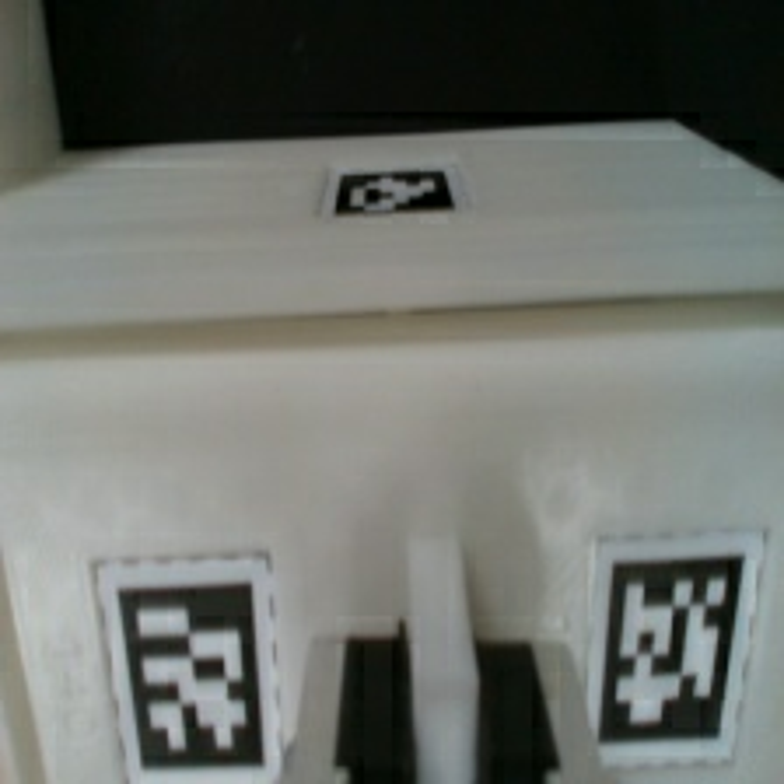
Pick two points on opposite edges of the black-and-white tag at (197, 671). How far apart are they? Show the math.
Actual size ≈ 2.1 cm
Edge pixels: (114, 676), (275, 668)
Apparent size = √((275 − 114)² + (676 − 668)²) = 161 px
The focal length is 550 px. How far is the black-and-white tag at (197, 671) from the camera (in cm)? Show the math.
Distance = focal length × actual size ÷ apparent size = 550 × 2.1 ÷ 161 = 7.2 cm
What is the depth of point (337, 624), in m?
0.071
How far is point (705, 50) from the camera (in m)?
0.121
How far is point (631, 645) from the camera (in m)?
0.073
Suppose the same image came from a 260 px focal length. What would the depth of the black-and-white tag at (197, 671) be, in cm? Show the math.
Distance = focal length × actual size ÷ apparent size = 260 × 2.1 ÷ 161 = 3.4 cm
